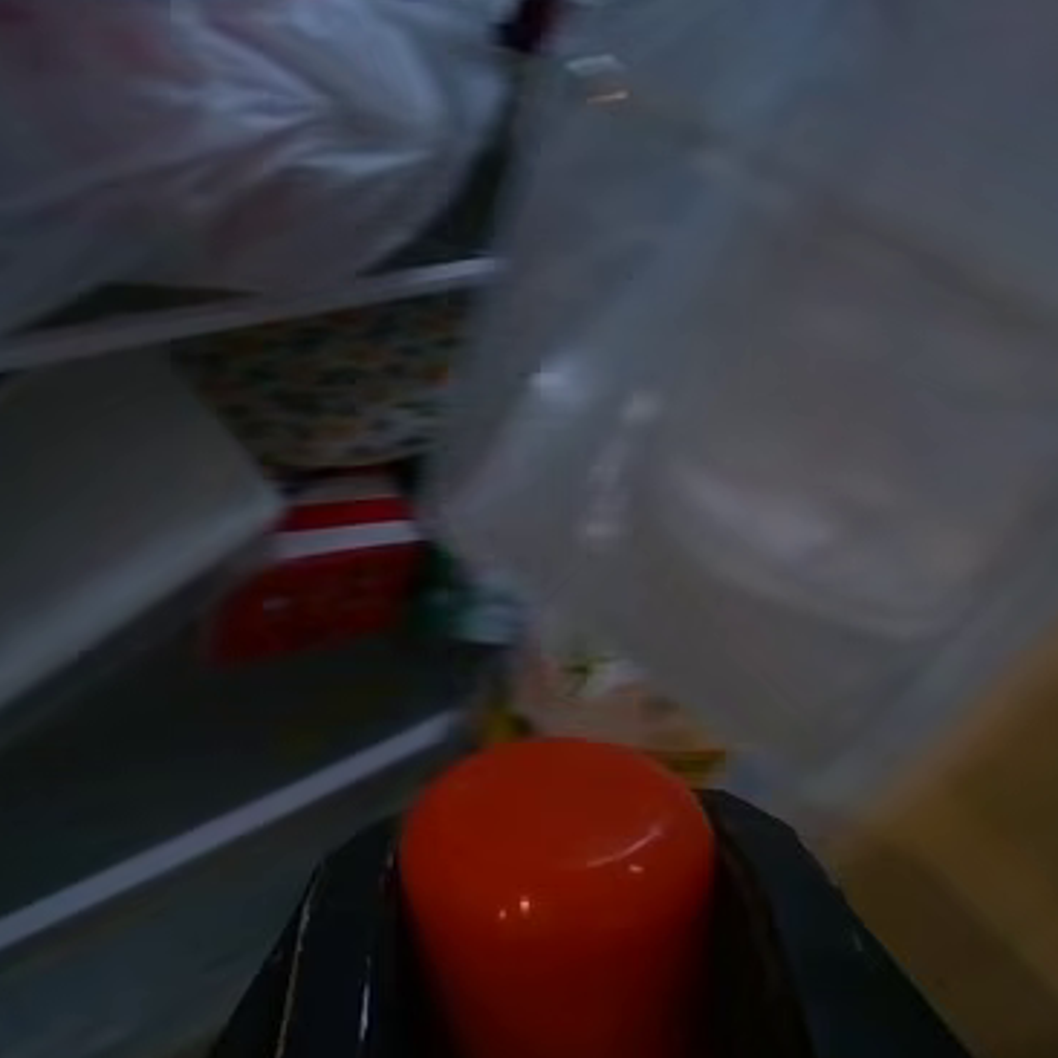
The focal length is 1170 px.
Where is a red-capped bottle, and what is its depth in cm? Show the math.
Pixel: (553, 906)
Opposite edges: (426, 1017), (703, 1017)
Span in pixels = 703 - 426 = 277 px
True span: about 2.1 cm
Distance = focal length * true span / span in pixels = 1170 * 2.1 / 277 = 8.9 cm
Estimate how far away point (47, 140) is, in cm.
33.9
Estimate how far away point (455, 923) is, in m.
0.083
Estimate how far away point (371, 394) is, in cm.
61.5
